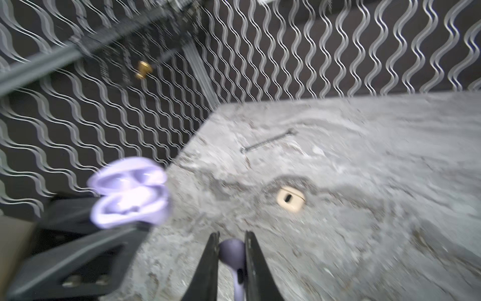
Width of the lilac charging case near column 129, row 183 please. About 4.4 centimeters.
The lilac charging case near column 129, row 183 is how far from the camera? It's 12.0 centimeters away.
